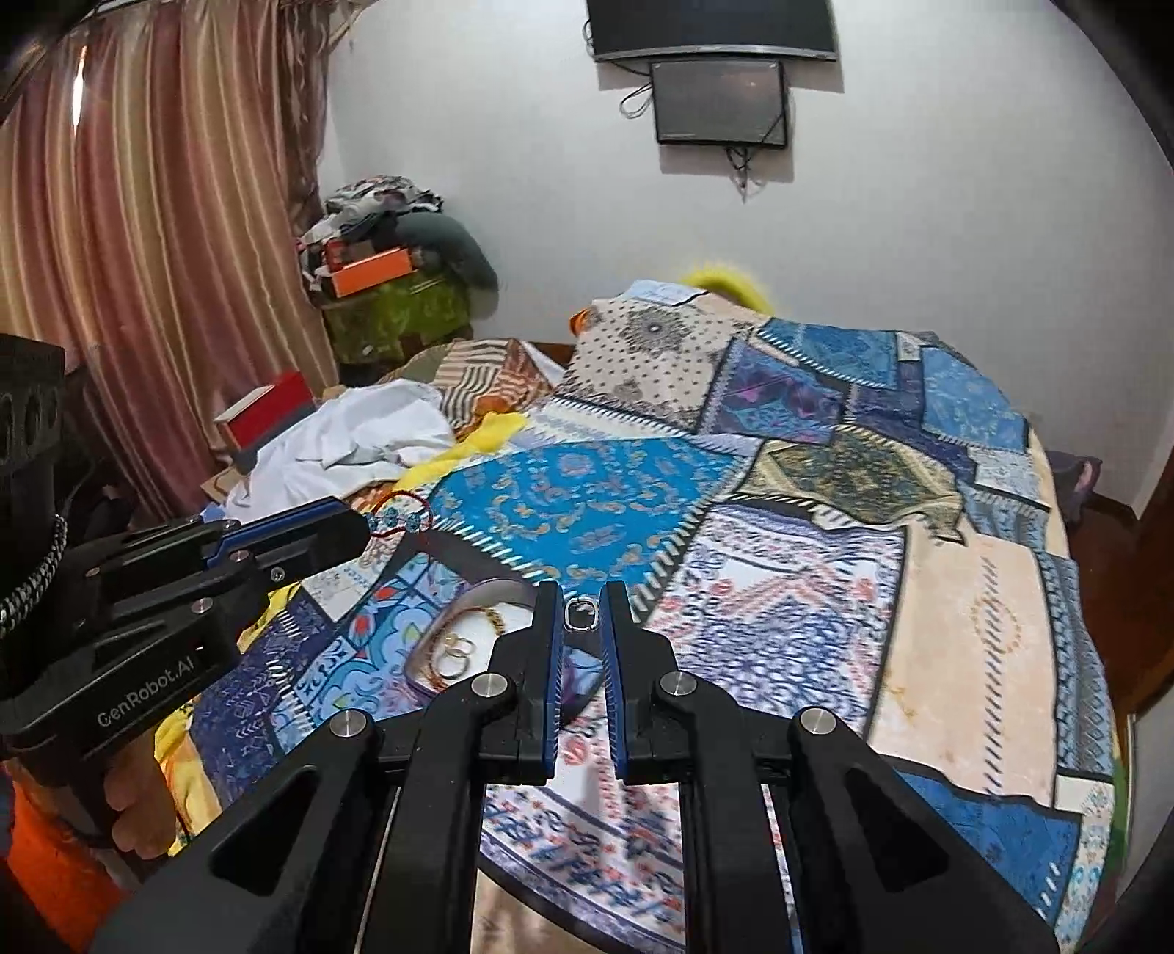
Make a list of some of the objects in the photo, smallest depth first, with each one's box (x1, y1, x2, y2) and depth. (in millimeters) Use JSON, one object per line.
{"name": "patchwork bedspread", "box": [185, 294, 1115, 954], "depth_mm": 310}
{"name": "yellow fluffy object", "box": [394, 412, 526, 490], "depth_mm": 641}
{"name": "white cloth", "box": [224, 380, 455, 523], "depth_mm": 778}
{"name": "red box", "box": [214, 371, 313, 450], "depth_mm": 973}
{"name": "white cloth", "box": [522, 341, 566, 388], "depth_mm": 1035}
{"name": "yellow fluffy object", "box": [680, 265, 773, 315], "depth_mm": 1300}
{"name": "orange box", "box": [330, 248, 415, 298], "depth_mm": 1316}
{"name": "green storage box", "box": [323, 269, 470, 365], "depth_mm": 1409}

